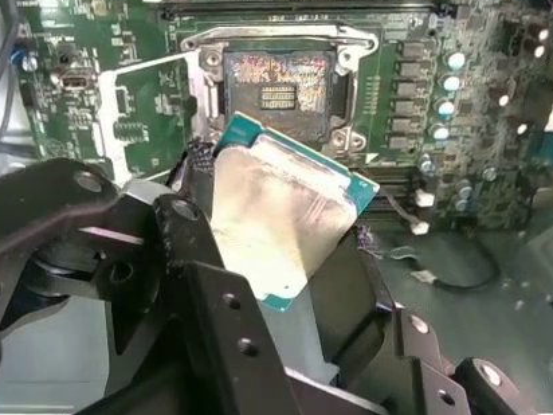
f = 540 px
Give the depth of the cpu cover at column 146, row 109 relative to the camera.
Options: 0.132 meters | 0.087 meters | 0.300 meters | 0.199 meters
0.300 meters
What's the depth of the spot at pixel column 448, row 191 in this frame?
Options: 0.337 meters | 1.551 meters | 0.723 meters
0.337 meters
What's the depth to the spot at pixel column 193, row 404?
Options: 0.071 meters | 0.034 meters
0.071 meters
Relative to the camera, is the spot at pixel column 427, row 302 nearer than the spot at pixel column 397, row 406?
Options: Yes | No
No
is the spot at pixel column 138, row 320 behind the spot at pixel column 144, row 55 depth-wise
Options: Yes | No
No
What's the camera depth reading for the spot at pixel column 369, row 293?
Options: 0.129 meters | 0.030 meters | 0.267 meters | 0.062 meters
0.129 meters
